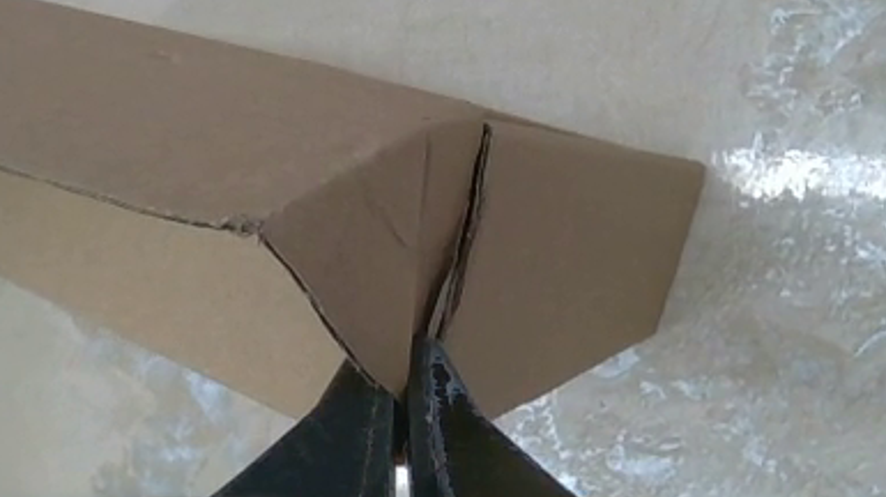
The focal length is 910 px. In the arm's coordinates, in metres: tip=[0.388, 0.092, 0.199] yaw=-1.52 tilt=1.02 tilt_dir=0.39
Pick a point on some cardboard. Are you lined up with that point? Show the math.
Cardboard: pixel (263, 215)
Where the gripper would land if lowered straight down: (518, 342)
Error right in the picture ~ 0.000 m
Error up in the picture ~ 0.020 m
Picture right, in the arm's axes = (cos(yaw), sin(yaw)) = (cos(-1.52), sin(-1.52)) = (0.051, -0.999)
Picture up, in the arm's axes = (-sin(yaw), cos(yaw)) = (0.999, 0.051)
Move = error right * picture right + error up * picture up = 0.000 * (0.051, -0.999) + 0.020 * (0.999, 0.051) = (0.020, 0.001) m
New position = tip + move = (0.388, 0.092) + (0.020, 0.001) = (0.408, 0.093) m
Distance to move = sqrt(0.020**2 + 0.001**2) = 0.02002 m
Lined up (within 0.02 m)? 0.02002 >= 0.02, so no
